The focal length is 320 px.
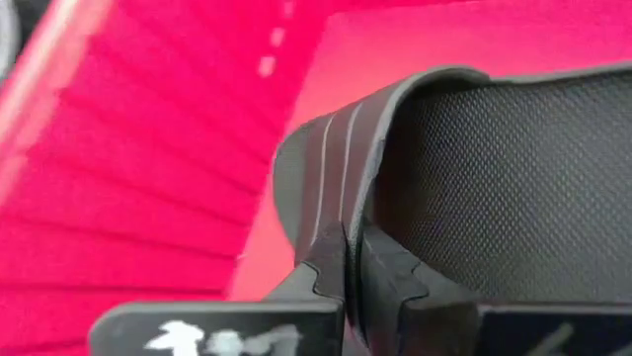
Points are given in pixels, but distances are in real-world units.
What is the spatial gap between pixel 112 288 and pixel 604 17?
396mm

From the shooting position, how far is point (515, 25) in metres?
0.267

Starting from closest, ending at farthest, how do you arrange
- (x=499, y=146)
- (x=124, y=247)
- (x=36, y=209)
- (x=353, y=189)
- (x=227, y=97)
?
(x=353, y=189) → (x=499, y=146) → (x=36, y=209) → (x=124, y=247) → (x=227, y=97)

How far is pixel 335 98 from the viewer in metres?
0.317

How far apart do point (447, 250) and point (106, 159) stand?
7.46 inches

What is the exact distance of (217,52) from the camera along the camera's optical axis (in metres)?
0.242

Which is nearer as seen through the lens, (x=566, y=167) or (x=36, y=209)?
(x=566, y=167)

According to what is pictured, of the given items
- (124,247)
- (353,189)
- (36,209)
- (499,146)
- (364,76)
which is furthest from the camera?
(364,76)

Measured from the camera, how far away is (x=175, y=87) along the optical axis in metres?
0.215

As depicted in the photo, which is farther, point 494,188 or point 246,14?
point 246,14

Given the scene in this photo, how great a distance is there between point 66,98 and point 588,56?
34.8cm

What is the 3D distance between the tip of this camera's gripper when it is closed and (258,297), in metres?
0.199

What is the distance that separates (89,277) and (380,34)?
0.314 metres

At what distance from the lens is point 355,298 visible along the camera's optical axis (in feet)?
0.300

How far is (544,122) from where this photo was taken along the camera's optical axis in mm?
121

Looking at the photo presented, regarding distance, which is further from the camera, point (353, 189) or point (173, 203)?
point (173, 203)

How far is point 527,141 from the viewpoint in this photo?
123mm

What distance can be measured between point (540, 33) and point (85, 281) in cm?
37.0

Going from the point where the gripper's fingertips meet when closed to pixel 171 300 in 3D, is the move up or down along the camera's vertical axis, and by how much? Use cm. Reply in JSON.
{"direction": "down", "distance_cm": 7.1}

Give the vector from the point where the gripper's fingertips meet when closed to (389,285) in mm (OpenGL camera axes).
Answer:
(4, -3, 44)

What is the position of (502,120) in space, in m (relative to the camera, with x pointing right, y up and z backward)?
(0.074, 0.024, -0.126)

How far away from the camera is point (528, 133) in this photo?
0.404ft

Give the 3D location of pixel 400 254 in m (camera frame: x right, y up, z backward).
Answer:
(0.020, -0.018, -0.077)

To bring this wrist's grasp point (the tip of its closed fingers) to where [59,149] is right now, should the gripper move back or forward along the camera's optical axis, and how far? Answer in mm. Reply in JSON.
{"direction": "forward", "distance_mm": 53}

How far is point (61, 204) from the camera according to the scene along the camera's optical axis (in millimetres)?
167

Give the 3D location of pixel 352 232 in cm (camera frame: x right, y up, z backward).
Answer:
(1.0, -1.5, -9.3)

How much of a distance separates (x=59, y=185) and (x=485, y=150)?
0.207 metres
